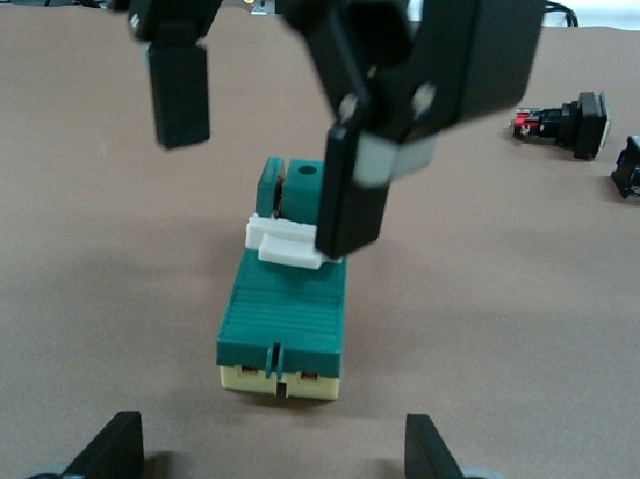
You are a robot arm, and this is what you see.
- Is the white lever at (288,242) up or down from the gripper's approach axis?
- Up.
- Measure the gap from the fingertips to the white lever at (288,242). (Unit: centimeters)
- Approximately 7.2 centimeters.
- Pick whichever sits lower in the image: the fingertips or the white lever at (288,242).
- The fingertips.
